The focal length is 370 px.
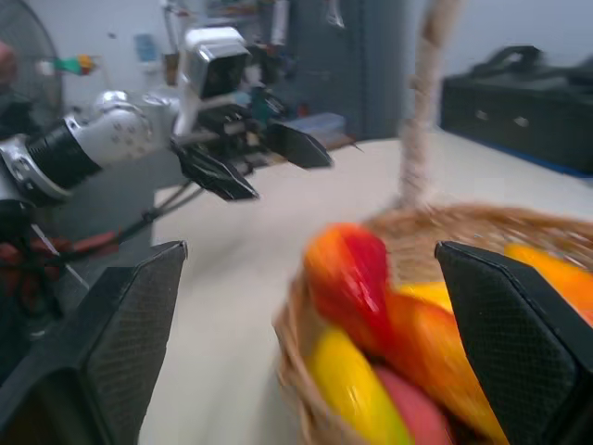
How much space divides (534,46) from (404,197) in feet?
2.408

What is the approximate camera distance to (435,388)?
0.548 feet

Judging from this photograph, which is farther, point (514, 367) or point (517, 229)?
point (517, 229)

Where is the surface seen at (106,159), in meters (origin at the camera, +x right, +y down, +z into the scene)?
(-0.170, -0.057, 0.337)

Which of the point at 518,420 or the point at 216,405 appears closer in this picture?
the point at 518,420

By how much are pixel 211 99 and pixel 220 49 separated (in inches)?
1.69

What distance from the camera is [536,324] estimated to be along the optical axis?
0.063 meters

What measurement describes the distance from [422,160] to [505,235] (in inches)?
3.22

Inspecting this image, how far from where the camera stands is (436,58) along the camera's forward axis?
21.3 cm

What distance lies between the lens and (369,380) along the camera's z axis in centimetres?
16.3

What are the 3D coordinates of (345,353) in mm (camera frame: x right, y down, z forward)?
(27, 64, 177)

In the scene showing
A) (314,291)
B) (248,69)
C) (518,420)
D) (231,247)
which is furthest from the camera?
(231,247)

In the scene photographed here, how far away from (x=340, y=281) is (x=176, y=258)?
4.29 inches

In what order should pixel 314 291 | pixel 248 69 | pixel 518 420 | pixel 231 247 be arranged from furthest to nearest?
pixel 231 247, pixel 248 69, pixel 314 291, pixel 518 420

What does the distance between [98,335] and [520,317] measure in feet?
0.240

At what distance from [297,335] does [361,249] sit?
0.184ft

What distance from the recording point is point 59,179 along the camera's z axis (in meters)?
0.330

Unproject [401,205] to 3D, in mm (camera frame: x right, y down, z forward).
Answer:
(86, -12, 281)

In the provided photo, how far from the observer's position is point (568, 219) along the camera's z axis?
23.3 cm

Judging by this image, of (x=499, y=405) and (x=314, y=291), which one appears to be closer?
(x=499, y=405)

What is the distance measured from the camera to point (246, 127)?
31.2 cm

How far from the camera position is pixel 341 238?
0.201 metres

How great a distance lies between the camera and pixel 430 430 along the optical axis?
0.158m
